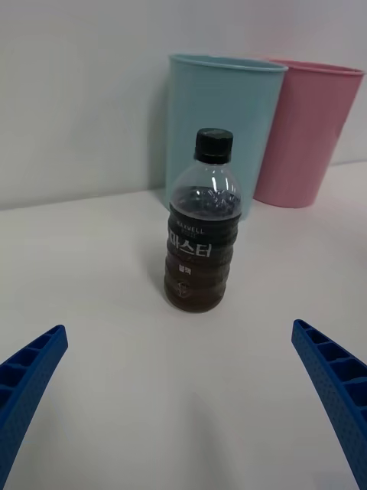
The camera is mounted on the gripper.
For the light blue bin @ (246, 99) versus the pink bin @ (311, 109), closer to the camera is the light blue bin.
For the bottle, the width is 6.1 centimeters.
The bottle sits 25.4 centimeters from the camera.
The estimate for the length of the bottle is 18.0 centimeters.
